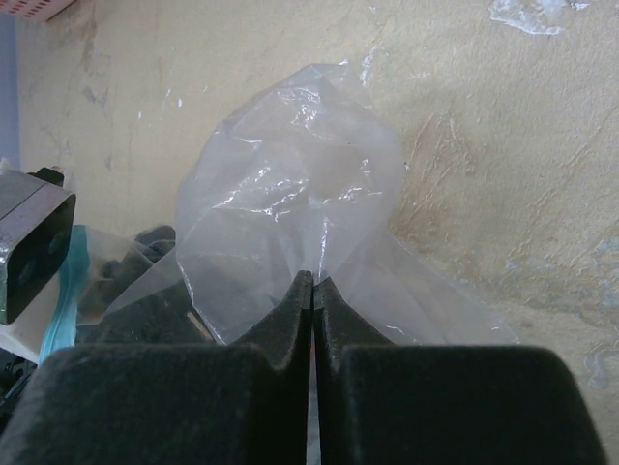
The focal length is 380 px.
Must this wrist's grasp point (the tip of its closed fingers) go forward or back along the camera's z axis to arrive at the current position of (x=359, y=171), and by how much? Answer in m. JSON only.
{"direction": "forward", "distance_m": 0.050}

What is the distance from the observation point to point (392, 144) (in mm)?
201

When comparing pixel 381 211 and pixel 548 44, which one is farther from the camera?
pixel 381 211

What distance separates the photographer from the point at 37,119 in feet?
1.853

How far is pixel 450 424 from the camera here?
0.030 metres

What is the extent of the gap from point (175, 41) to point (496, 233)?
12.05 inches

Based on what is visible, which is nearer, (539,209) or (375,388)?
(375,388)

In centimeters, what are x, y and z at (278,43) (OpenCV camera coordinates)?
(-2.5, -13.0, 25.2)

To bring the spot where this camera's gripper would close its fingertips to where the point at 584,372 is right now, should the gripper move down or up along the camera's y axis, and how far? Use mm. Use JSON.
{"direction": "down", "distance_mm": 41}

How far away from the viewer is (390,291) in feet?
0.669

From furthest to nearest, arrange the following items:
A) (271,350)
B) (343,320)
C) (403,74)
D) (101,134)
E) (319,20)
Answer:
(101,134) → (319,20) → (403,74) → (343,320) → (271,350)

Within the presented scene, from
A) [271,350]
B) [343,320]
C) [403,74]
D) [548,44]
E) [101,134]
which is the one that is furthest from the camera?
[101,134]

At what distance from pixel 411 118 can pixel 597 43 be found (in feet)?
0.263

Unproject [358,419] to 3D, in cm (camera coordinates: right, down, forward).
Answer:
(0.4, 1.5, 3.1)

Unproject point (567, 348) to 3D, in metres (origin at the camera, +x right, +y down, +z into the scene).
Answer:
(0.107, 0.047, 0.160)

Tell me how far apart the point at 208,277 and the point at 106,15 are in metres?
0.366

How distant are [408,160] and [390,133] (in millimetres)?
18

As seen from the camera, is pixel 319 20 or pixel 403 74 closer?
pixel 403 74

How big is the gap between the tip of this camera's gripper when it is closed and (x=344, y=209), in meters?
0.059

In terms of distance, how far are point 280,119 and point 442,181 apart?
92 mm

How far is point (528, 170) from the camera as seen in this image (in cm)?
16.6

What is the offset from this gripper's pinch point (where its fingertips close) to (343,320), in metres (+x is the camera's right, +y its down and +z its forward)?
(0.008, 0.005, -0.055)

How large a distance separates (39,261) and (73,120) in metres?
0.425

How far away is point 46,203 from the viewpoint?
135 millimetres

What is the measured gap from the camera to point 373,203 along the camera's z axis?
20.0cm

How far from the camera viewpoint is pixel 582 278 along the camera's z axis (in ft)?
0.510

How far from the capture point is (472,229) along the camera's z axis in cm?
18.2
